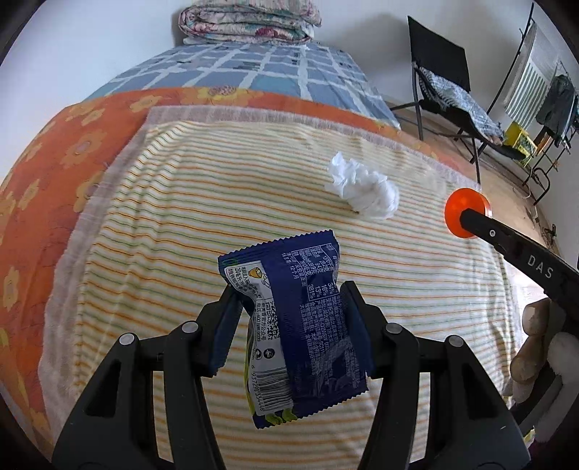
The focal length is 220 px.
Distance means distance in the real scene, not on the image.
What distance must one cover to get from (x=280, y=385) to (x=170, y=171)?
221 mm

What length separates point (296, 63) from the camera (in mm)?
649

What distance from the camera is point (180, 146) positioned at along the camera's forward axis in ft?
0.76

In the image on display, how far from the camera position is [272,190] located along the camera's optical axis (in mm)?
219

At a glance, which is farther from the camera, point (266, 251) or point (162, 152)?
point (162, 152)

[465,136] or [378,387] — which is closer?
[378,387]

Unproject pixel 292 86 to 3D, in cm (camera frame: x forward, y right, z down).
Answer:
(48.5, 0.5, -36.0)

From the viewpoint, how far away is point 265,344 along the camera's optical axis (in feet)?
0.28

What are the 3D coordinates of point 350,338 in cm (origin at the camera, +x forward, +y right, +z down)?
(8.9, 2.7, 5.0)

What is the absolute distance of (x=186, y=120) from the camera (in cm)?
26.3

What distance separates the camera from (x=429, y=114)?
138.0cm

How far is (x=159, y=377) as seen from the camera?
0.361ft

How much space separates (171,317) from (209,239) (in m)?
0.07

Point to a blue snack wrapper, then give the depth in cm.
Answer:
(300, 325), 9.0 cm

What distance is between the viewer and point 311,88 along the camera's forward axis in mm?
495

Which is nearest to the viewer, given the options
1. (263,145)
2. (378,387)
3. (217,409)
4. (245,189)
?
(217,409)

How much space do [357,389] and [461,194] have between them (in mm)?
176

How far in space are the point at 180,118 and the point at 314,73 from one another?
1.768 ft

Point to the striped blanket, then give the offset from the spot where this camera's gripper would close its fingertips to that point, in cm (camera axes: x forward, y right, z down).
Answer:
[203, 203], offset (6.6, -8.1, -5.8)

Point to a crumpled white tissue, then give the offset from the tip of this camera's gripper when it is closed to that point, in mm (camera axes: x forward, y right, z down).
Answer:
[364, 192], offset (77, 72, -70)
